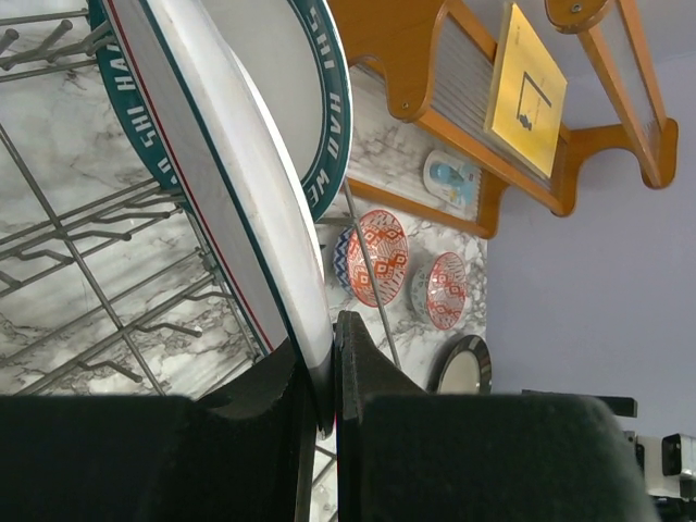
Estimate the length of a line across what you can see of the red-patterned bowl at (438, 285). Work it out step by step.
Actual span ~ 10.9 cm
Opposite edges: (438, 258), (438, 327)
Span in pixels = 327 - 258 = 69 px
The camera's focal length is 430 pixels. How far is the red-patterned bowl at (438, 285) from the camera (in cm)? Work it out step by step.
Distance = focal length * actual span / span in pixels = 430 * 10.9 / 69 = 67.9 cm
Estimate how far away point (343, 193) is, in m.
0.54
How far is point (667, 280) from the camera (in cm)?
71.9
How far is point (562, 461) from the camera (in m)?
0.03
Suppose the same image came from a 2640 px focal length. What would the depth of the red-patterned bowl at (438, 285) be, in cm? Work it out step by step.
Distance = focal length * actual span / span in pixels = 2640 * 10.9 / 69 = 417.0 cm
